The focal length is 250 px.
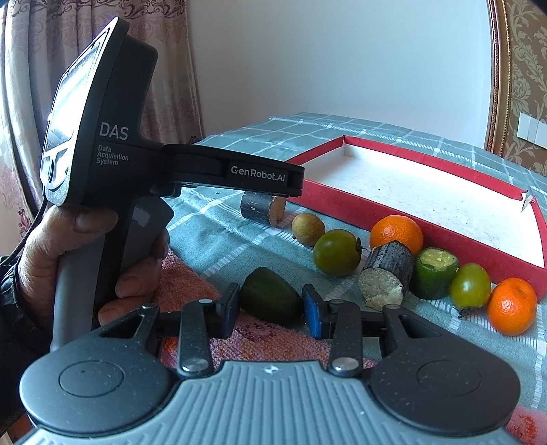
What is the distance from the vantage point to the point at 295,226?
21.6 centimetres

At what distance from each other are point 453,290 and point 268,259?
0.478 feet

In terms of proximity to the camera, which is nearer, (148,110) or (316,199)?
(316,199)

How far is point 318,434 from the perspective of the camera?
36 millimetres

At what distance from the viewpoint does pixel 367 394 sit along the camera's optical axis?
0.147 ft

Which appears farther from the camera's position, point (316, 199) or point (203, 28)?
point (203, 28)

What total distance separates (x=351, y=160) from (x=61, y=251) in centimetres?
38.2

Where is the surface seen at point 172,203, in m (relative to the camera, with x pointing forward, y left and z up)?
(0.305, 0.123, 0.032)

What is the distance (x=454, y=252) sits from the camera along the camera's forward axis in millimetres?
169

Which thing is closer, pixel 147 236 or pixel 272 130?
pixel 147 236

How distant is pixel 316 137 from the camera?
0.512 m

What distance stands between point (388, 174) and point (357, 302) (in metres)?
0.233

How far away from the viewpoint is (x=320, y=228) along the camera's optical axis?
0.211m

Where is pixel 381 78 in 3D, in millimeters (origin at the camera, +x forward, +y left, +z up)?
(718, -386, 519)

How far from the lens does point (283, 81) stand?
89.0cm

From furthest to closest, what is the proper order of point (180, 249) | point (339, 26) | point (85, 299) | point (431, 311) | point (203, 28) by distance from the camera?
point (203, 28) → point (339, 26) → point (180, 249) → point (431, 311) → point (85, 299)

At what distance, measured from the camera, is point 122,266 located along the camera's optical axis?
139 mm

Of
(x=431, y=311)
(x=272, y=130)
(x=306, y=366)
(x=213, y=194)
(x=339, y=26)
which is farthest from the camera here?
(x=339, y=26)

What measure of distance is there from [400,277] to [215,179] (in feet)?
0.402

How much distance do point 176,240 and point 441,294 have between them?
0.770ft

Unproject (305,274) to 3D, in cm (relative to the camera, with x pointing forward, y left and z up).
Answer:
(19.1, -2.7, -3.4)

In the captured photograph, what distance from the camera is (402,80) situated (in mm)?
682

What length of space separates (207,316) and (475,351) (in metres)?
0.094
